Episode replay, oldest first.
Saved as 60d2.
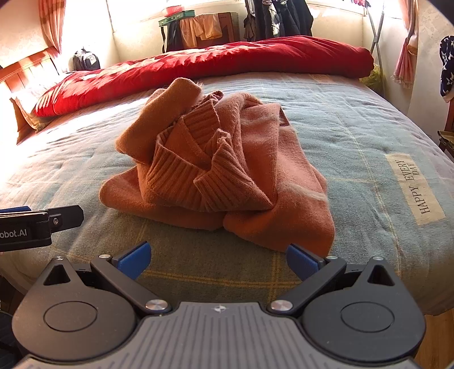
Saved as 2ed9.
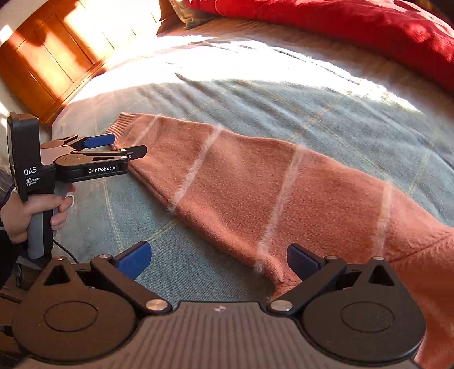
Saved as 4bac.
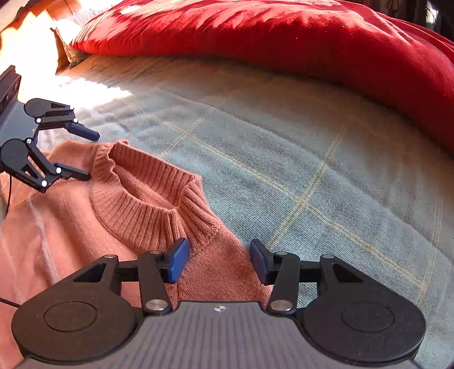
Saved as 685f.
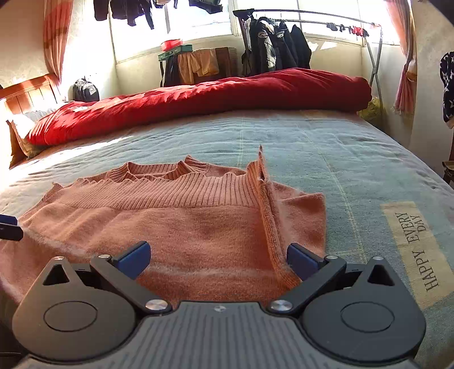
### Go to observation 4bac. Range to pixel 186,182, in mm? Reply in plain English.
I'd estimate 160 mm.

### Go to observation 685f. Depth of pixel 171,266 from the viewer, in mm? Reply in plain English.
That's 165 mm.

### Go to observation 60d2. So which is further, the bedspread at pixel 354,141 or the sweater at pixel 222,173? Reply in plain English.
The bedspread is deeper.

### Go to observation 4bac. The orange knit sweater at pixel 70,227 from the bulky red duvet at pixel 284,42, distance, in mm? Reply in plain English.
Somewhere around 342 mm.

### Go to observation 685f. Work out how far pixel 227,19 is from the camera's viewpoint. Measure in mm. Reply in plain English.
It's 1780 mm away.

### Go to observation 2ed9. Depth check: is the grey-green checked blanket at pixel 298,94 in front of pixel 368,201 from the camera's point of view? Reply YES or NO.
NO

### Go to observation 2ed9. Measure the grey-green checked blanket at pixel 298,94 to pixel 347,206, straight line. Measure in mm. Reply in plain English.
213 mm

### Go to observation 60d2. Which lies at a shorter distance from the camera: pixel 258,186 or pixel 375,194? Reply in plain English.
Pixel 258,186, by the look of it.

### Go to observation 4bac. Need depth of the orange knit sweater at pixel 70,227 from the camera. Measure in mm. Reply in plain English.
It's about 150 mm away.

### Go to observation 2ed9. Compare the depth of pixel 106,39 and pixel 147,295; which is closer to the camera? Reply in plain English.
Pixel 147,295, I think.

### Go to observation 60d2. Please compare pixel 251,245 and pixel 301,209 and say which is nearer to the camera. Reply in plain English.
Pixel 301,209 is closest.

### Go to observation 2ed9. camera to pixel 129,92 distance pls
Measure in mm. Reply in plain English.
488 mm.

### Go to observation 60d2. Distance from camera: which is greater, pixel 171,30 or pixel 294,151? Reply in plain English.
Pixel 171,30 is the farther one.

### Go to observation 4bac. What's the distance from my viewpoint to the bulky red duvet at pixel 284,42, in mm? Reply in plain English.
Estimated at 236 mm.

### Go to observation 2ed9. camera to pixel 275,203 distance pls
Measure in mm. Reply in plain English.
I'd estimate 215 mm.

